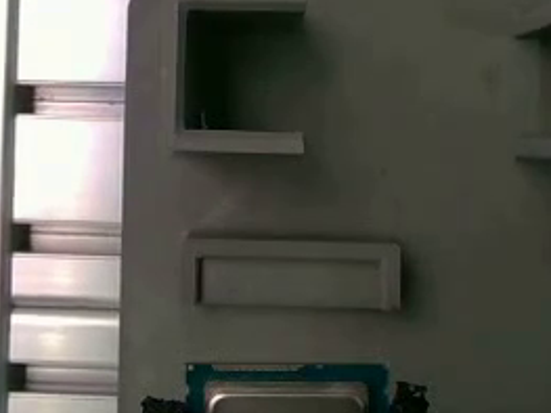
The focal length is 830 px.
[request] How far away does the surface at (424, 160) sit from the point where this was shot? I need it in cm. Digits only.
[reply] 23.2
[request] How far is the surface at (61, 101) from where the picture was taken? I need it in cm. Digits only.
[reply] 23.7
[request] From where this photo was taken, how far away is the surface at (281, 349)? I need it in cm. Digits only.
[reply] 23.6
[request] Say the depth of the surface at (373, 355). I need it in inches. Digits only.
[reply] 9.3
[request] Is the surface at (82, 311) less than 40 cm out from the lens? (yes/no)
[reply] yes
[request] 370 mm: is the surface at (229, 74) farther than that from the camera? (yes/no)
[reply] no
